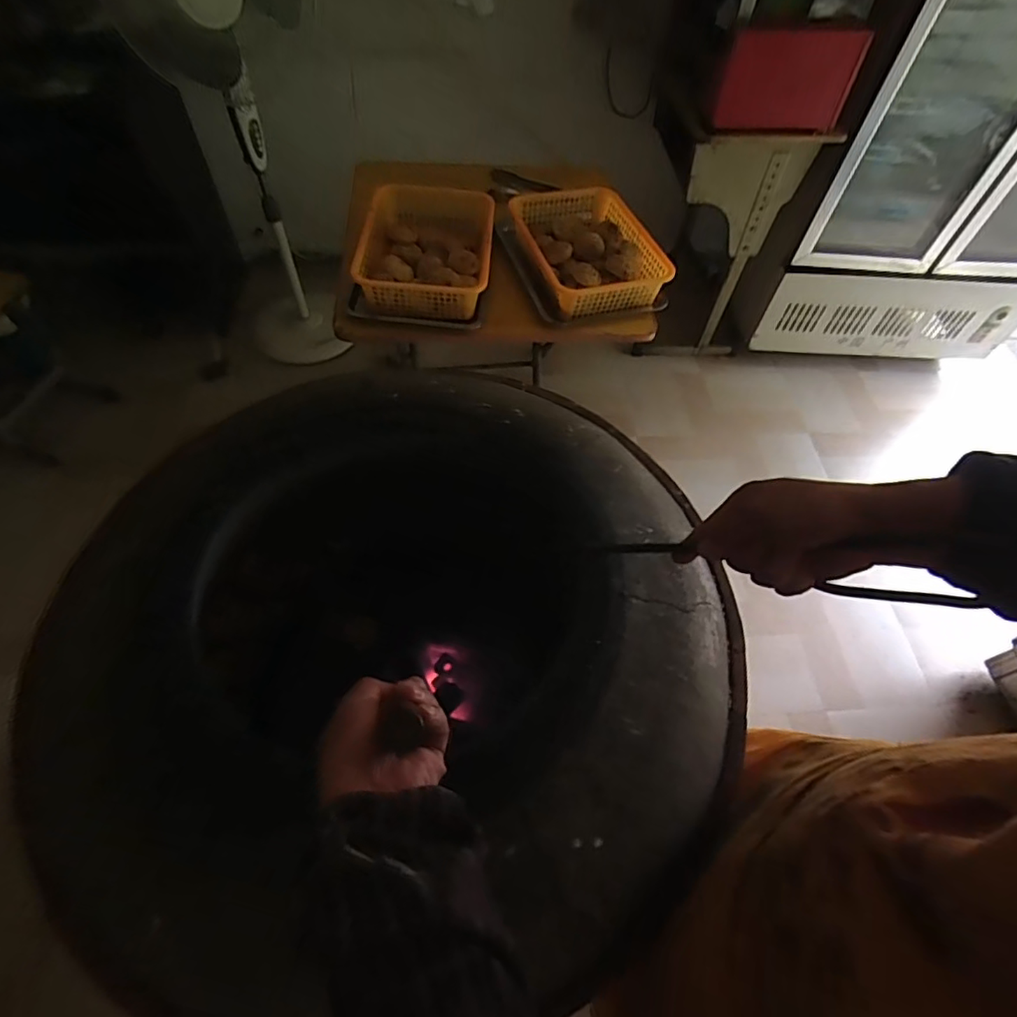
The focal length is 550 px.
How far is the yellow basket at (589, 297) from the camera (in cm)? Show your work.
Endpoints: (523, 253), (666, 254)
Physical size ≈ 32.1 cm
Size in pixels = √((666 − 523)² + (254 − 253)²) = 143 px
Distance = focal length × physical size / size in pixels = 550 × 32.1 / 143 = 123.5 cm
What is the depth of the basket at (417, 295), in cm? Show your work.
Endpoints: (353, 254), (491, 254)
Physical size ≈ 30.0 cm
Size in pixels = 491 − 353 = 138 px
Distance = focal length × physical size / size in pixels = 550 × 30.0 / 138 = 119.6 cm
